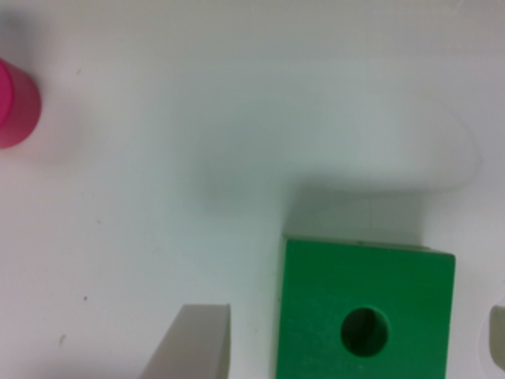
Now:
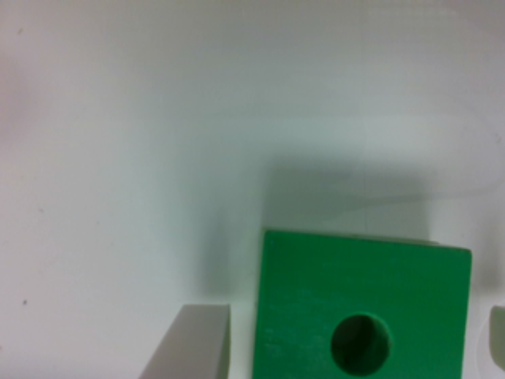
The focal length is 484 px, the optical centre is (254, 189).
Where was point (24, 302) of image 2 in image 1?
[85, 298]
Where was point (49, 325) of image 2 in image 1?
[106, 317]
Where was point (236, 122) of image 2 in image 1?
[259, 146]
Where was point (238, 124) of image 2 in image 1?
[261, 148]
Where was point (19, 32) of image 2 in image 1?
[77, 72]
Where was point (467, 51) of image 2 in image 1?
[455, 84]
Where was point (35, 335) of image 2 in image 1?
[94, 325]
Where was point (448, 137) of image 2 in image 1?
[439, 157]
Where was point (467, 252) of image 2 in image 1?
[452, 257]
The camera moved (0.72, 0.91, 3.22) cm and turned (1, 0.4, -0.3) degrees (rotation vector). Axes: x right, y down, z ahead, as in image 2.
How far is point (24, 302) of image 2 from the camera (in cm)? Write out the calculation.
Same point in image 1: (85, 298)
Lens distortion: small
Without the rotation = (85, 298) rotated by (-1, -0.4, 0.3) degrees = (80, 306)
Shift in x = 80 − 24 = 56 px
Pixels from centre = 80 − 254 = -174 px
Depth = (focal length × move right − pixels from centre × move ahead) ÷ shift = (484 × 0.72 − (-174) × 3.22) ÷ 56 = (348.48 − (-560.28)) ÷ 56 = 908.76 ÷ 56 = 16.2 cm
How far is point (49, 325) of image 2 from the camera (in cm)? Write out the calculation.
Same point in image 1: (106, 317)
Lens distortion: small
Without the rotation = (106, 317) rotated by (-1, -0.4, 0.3) degrees = (101, 326)
Shift in x = 101 − 49 = 52 px
Pixels from centre = 101 − 254 = -153 px
Depth = (focal length × move right − pixels from centre × move ahead) ÷ shift = (484 × 0.72 − (-153) × 3.22) ÷ 52 = (348.48 − (-492.66)) ÷ 52 = 841.14 ÷ 52 = 16.2 cm
